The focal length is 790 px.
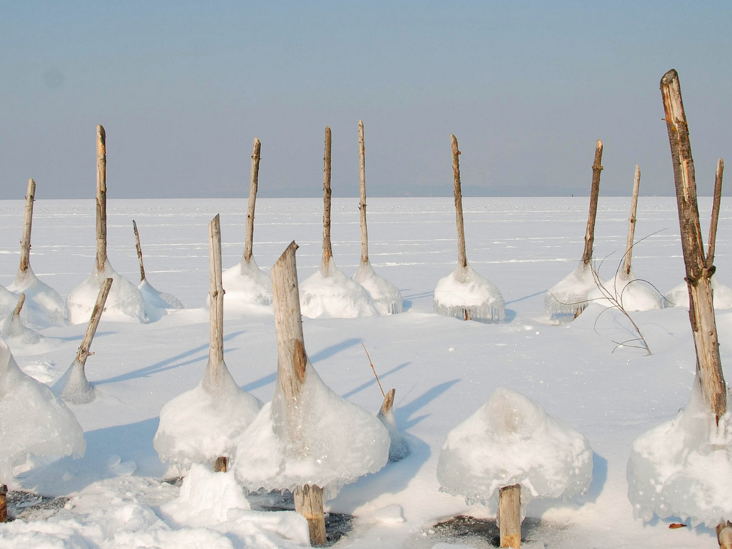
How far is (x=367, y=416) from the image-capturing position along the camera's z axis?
415cm

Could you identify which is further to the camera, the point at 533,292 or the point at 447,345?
the point at 533,292

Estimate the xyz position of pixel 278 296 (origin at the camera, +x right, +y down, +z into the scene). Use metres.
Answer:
(-0.45, 0.11, 4.07)

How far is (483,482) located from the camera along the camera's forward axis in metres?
3.79

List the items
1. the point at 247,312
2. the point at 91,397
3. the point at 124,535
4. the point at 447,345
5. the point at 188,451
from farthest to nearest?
the point at 247,312, the point at 447,345, the point at 91,397, the point at 188,451, the point at 124,535

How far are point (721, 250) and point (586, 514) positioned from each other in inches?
844

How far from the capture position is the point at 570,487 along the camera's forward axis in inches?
152

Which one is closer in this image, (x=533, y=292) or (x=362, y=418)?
(x=362, y=418)

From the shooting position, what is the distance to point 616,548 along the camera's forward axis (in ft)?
12.7

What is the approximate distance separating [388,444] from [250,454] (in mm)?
719

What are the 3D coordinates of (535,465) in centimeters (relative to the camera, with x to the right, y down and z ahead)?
(82, 93, 380)

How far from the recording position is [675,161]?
382 cm

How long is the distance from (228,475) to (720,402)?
8.23ft

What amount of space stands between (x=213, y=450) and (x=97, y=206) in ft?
22.2

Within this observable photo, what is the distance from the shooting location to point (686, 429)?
3.63m

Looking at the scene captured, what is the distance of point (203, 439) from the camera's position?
14.9 feet

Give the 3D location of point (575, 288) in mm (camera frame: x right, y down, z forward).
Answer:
(2788, 188, 10476)

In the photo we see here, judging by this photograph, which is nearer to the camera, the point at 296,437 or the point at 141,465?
the point at 296,437

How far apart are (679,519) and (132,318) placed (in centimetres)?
797

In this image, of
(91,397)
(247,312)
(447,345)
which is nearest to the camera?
(91,397)

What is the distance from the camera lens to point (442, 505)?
447cm

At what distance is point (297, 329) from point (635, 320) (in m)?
5.88

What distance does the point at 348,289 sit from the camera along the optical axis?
1065 cm
